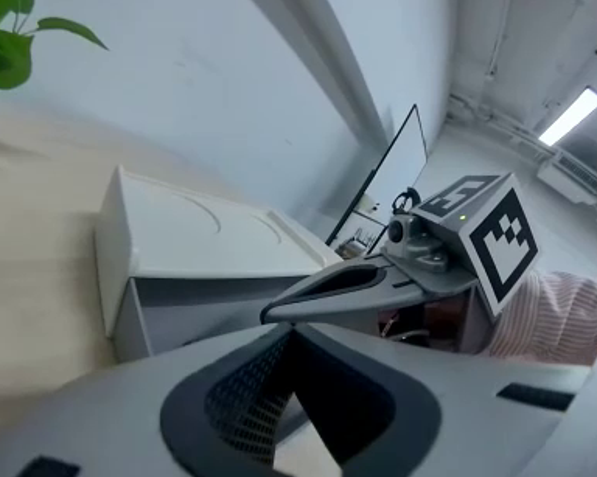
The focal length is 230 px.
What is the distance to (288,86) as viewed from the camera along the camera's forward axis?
35.89 inches

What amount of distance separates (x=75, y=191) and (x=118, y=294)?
229 millimetres

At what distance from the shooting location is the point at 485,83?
214.8cm

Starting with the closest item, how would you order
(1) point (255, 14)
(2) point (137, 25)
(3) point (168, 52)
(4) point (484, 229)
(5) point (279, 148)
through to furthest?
1. (4) point (484, 229)
2. (2) point (137, 25)
3. (3) point (168, 52)
4. (1) point (255, 14)
5. (5) point (279, 148)

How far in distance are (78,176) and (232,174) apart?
2.574ft

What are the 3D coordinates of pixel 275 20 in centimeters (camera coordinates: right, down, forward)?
(-8.1, -80.3, 64.9)

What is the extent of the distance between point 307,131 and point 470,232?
125.2cm

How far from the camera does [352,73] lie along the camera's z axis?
1.031m

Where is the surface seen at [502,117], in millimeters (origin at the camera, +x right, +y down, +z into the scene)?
(2976, -1629, 2473)

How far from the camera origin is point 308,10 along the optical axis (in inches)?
26.01

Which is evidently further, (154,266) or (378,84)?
(378,84)

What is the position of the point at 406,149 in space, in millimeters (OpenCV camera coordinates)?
(858, -679, 1668)

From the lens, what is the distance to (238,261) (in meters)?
0.216

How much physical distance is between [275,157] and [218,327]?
1.075 m

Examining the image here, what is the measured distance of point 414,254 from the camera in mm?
152

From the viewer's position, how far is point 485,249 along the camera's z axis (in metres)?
0.111

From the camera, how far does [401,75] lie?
1.296 metres

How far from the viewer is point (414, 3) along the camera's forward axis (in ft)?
2.972

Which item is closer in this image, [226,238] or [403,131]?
[226,238]

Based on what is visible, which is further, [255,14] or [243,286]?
[255,14]

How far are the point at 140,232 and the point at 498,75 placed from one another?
3637 mm

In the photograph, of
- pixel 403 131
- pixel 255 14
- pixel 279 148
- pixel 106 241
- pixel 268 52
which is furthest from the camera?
pixel 403 131

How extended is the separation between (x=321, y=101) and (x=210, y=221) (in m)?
1.161
